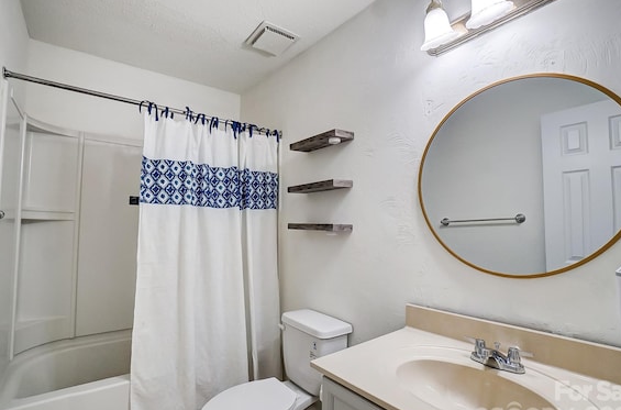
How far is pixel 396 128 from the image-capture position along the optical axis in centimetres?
150

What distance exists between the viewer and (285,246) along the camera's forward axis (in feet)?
7.37

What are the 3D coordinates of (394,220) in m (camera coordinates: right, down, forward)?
(0.40, 0.07, 1.48)

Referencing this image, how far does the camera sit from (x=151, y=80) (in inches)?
98.1

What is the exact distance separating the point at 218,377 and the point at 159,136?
1465 millimetres

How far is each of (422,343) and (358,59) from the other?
4.75 feet

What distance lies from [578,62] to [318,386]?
5.74 ft

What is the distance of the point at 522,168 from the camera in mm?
1099

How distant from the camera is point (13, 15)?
63.8 inches

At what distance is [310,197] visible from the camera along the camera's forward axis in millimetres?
2028

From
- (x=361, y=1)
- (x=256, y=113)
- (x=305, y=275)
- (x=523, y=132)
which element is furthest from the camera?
(x=256, y=113)

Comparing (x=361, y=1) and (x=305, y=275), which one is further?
(x=305, y=275)

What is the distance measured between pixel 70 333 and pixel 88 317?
13cm

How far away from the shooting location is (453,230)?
1263 millimetres

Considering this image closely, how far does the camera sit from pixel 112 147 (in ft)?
7.70

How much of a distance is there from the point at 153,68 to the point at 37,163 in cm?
102

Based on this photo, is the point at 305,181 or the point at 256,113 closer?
the point at 305,181

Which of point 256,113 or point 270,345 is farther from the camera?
point 256,113

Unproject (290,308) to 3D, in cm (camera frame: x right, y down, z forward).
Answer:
(-13, 72, 216)

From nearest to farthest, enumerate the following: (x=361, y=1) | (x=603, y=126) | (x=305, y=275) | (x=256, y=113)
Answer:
(x=603, y=126), (x=361, y=1), (x=305, y=275), (x=256, y=113)

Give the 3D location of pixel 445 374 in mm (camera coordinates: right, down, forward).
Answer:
(459, 574, 1041)

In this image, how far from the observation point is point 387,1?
1601mm

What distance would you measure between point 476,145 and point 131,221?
234 cm
